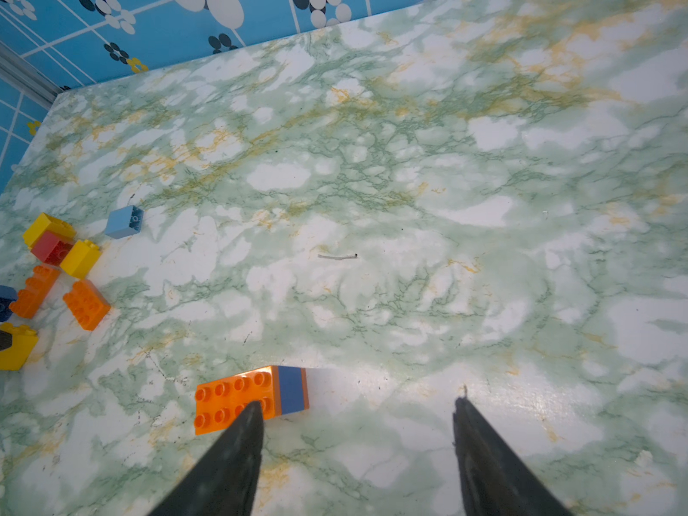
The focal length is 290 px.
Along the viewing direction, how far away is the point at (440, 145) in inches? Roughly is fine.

12 inches

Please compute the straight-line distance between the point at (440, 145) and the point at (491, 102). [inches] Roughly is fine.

3 inches

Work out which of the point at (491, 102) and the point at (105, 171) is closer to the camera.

the point at (491, 102)

